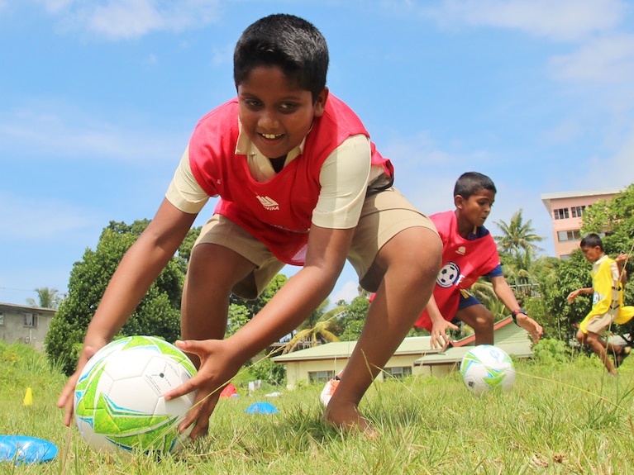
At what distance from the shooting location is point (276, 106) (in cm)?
234

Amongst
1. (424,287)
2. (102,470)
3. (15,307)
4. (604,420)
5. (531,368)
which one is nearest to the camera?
(102,470)

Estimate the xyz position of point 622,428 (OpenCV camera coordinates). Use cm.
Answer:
(109, 68, 221)

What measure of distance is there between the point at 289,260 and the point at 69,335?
22.6 meters

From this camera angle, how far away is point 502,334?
30.1 meters

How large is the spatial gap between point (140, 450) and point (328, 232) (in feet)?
3.48

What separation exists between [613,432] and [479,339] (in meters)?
4.33

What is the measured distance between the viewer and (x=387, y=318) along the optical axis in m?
2.66

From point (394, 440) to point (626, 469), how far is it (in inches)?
28.5

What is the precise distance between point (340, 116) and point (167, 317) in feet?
83.8

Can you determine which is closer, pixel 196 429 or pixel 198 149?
pixel 196 429

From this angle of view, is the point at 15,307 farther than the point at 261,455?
Yes

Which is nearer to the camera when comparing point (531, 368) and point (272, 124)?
point (272, 124)

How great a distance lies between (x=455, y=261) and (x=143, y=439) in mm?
4263

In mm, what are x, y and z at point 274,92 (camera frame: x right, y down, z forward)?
(-162, -548, 2301)

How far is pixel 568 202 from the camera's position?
260 feet

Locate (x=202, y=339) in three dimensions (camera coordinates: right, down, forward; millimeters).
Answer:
(-589, 525, 3147)

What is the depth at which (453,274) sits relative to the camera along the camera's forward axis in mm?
5845

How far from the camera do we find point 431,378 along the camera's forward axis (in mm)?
7712

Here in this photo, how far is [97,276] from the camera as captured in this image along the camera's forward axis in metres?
24.8

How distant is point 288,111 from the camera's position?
2363 mm

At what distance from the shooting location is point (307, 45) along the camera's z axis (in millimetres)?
2357

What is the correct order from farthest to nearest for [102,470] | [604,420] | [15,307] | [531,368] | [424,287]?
[15,307] > [531,368] > [424,287] > [604,420] > [102,470]
